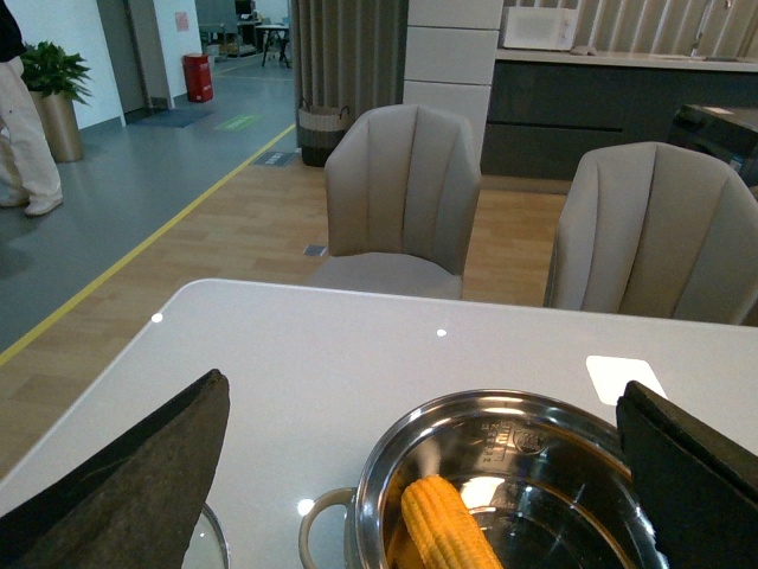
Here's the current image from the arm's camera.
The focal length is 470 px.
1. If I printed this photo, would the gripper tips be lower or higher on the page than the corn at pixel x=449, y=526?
higher
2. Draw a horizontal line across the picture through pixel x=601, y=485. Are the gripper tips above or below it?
above
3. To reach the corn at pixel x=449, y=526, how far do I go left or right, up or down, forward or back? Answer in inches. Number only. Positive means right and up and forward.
(2, -10, 5)
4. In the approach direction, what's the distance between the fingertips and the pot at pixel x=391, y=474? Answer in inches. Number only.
6
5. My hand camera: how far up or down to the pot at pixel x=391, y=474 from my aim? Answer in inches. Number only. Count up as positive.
-9
